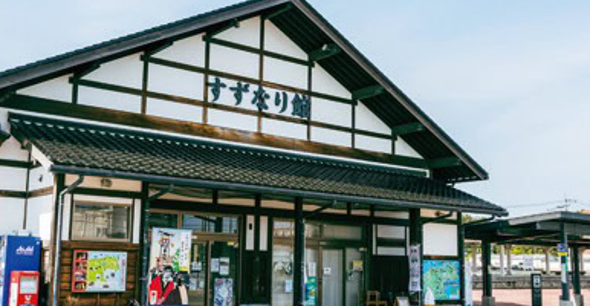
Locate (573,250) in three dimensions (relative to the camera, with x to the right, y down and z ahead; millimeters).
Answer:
(11459, 3973, 30187)

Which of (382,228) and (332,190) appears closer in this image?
(332,190)

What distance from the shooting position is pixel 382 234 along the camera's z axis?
21521mm

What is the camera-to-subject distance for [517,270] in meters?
79.5

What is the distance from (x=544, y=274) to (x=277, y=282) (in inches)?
1475

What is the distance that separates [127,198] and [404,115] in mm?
9716

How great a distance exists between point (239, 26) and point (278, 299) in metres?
7.35

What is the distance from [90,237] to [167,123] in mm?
3819

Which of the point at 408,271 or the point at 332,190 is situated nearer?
the point at 332,190

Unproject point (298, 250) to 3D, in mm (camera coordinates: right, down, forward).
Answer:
(85, 2381, 17794)

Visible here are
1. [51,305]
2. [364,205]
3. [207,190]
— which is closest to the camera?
[51,305]

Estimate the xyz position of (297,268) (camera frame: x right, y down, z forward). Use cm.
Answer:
(5, 283, 1778)

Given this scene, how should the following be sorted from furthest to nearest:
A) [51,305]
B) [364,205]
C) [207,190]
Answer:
[364,205] > [207,190] > [51,305]

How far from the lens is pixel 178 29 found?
17.3 meters

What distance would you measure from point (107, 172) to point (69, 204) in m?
1.55

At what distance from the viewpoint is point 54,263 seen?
14.1m

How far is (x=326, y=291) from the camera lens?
20.5 m

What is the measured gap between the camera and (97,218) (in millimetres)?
15216

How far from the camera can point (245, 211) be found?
60.1 feet

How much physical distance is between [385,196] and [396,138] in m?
4.50

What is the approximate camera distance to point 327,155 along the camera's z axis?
20.8 meters

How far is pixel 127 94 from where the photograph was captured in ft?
56.3
